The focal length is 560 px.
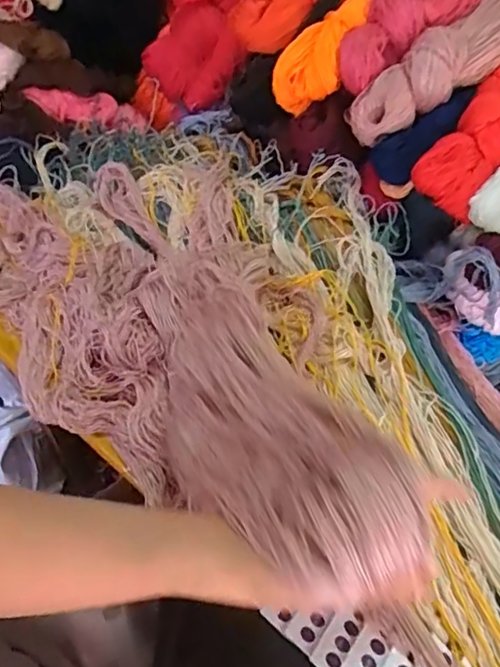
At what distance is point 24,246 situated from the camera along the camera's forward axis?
0.653 m

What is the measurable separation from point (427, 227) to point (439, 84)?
13.9 centimetres

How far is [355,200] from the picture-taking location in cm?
61.1

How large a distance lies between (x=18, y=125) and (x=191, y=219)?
245 millimetres

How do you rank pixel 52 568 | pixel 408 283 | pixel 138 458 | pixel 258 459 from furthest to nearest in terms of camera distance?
pixel 408 283
pixel 138 458
pixel 258 459
pixel 52 568

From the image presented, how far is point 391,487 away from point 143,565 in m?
0.162

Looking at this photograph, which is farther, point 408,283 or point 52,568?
point 408,283

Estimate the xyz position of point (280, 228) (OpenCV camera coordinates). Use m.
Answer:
(0.033, -0.115, 0.610)

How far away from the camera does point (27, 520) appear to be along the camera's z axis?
0.349 m

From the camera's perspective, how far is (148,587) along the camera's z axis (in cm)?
35.6

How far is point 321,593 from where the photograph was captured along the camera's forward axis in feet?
1.090

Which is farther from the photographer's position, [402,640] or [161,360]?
[161,360]

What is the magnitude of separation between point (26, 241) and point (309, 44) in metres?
0.386

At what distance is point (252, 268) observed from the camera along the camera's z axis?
0.558m

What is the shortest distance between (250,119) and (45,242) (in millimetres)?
290

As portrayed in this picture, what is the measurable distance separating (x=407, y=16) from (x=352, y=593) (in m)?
0.532

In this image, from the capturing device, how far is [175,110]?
0.745 m

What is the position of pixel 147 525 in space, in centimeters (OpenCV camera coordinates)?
(-6.5, 12.2, 35.4)

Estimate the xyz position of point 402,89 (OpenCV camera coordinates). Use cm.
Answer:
(15.2, -24.4, 56.0)

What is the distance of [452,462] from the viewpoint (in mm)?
481

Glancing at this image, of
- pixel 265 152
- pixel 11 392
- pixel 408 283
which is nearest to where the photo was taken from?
pixel 408 283

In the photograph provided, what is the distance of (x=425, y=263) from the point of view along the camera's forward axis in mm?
609

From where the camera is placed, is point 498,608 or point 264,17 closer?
point 498,608
